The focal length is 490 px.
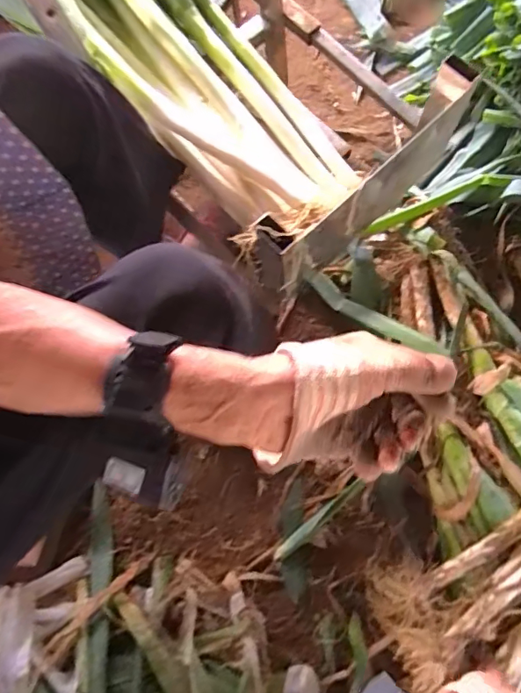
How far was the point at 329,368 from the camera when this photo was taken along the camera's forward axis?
285 mm

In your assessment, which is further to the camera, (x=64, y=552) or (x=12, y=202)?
(x=64, y=552)

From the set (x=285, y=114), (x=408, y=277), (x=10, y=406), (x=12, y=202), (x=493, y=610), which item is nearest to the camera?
(x=10, y=406)

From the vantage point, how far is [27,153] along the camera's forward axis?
16.56 inches

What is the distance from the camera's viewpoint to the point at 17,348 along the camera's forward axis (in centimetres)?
31.5

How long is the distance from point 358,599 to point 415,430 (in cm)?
45.8

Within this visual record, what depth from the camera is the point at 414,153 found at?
544mm

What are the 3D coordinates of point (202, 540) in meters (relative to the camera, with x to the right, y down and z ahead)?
(-0.075, 0.267, 0.737)

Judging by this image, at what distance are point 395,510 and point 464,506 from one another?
11.3 cm

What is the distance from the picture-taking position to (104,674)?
668mm

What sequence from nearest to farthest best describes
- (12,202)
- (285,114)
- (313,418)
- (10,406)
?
(313,418) → (10,406) → (12,202) → (285,114)

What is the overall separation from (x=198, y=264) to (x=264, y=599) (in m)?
0.526

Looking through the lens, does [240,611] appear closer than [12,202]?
No

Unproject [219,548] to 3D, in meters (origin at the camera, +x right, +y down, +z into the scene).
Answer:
(-0.052, 0.277, 0.732)

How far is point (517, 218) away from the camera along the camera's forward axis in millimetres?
722

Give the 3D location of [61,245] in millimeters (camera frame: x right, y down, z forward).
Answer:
(-188, -100, 495)

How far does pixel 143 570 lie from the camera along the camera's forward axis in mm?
727

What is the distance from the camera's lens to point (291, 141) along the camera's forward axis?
630 mm

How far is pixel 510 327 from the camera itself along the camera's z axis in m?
0.672

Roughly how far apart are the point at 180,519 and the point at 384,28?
0.905 m

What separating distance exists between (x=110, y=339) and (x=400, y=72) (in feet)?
2.673

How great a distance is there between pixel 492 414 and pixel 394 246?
0.287 metres

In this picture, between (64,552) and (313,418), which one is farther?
(64,552)
